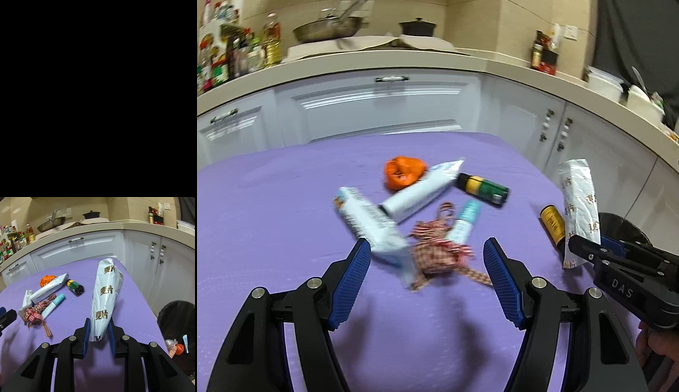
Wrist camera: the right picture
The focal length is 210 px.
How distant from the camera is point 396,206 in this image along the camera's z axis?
8.08 inches

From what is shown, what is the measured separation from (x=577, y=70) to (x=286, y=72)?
133.5 cm

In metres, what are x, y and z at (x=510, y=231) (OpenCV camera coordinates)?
(0.083, 0.041, 0.225)

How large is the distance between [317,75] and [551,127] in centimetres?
76.4

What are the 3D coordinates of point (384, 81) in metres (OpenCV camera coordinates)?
(-0.172, -0.375, 0.588)

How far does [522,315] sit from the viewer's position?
0.07 meters

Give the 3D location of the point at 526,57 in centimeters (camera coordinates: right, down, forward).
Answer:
(49.3, -74.9, 87.3)

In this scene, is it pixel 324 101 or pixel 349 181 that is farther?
pixel 324 101

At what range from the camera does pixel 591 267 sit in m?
0.19

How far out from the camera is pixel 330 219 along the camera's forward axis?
0.697 ft

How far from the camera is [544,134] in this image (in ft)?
2.02

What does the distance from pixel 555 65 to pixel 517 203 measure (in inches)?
44.86

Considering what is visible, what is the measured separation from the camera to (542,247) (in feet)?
0.69

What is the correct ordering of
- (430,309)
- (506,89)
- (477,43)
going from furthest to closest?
(477,43) > (506,89) > (430,309)

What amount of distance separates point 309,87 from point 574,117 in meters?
0.83

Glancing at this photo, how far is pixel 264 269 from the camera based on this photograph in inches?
5.73

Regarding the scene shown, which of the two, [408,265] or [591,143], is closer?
[408,265]

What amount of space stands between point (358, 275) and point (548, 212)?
22.5cm

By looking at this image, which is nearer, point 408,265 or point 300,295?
point 300,295

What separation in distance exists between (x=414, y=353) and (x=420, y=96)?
0.77 metres

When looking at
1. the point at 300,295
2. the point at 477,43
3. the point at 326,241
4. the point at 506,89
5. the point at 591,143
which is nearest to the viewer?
the point at 300,295

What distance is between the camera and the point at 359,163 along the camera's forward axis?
12.26 inches

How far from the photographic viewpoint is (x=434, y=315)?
147 mm
